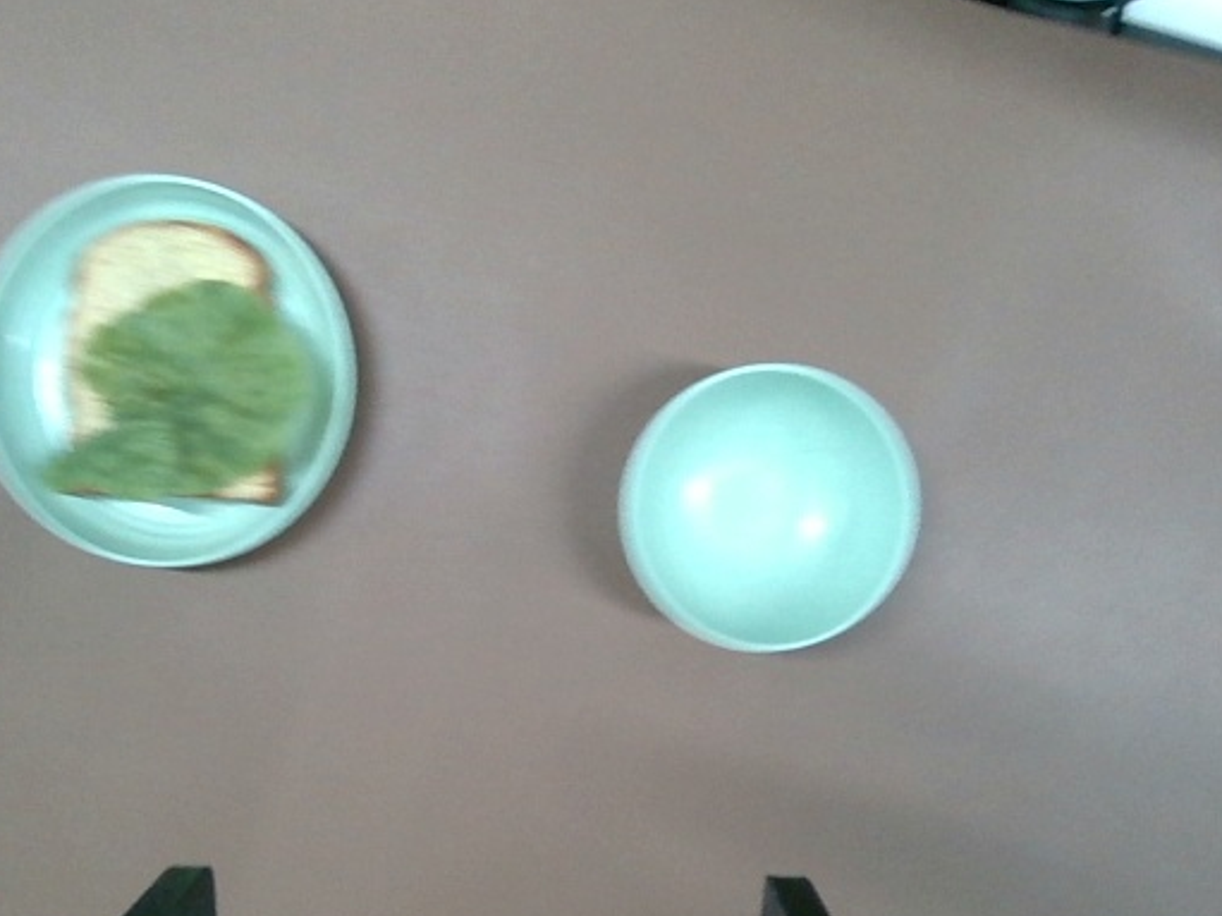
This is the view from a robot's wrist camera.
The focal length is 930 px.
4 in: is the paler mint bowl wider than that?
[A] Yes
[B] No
A
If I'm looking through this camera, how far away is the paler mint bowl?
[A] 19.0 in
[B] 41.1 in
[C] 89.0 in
A
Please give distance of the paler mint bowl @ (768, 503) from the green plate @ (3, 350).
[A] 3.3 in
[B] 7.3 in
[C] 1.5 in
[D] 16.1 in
D
